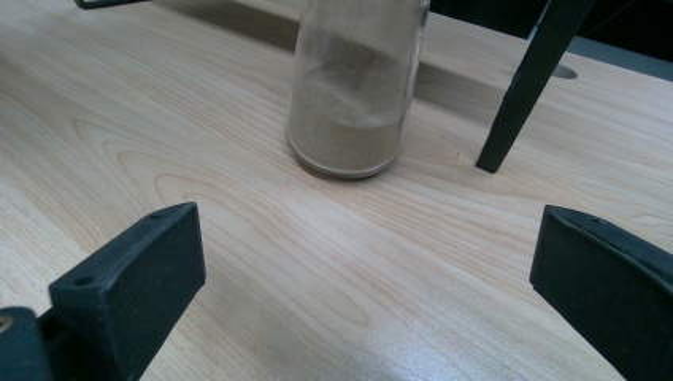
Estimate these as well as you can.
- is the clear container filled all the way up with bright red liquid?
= no, it has a brownish, grainy-looking material in it.
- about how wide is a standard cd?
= a standard cd is about 12 centimetres across.
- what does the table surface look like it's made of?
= light wood or wood laminate
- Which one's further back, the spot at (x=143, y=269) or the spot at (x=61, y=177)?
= spot at (x=61, y=177)
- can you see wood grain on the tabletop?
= yes, quite clearly
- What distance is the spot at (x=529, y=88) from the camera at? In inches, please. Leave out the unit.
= 5.7
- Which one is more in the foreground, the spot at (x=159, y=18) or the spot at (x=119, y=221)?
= spot at (x=119, y=221)
